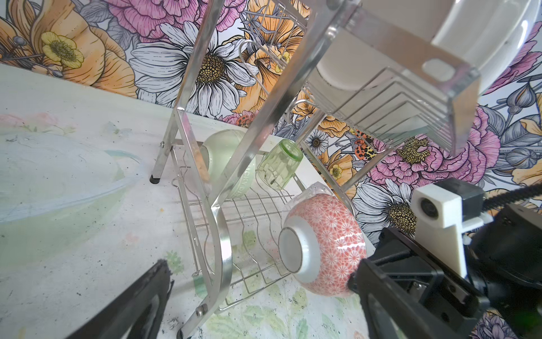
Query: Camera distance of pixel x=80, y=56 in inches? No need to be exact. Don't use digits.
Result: Sixteen inches.
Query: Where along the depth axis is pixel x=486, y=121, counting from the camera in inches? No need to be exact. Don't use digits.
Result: Twenty-two inches.
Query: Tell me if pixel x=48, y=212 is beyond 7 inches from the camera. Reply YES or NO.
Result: YES.
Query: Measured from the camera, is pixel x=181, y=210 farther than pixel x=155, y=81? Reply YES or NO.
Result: NO.
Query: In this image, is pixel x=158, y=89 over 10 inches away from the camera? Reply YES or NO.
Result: YES.
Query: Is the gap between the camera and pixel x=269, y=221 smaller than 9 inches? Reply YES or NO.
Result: NO.
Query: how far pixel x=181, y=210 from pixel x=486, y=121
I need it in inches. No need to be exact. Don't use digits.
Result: Thirty-three inches.
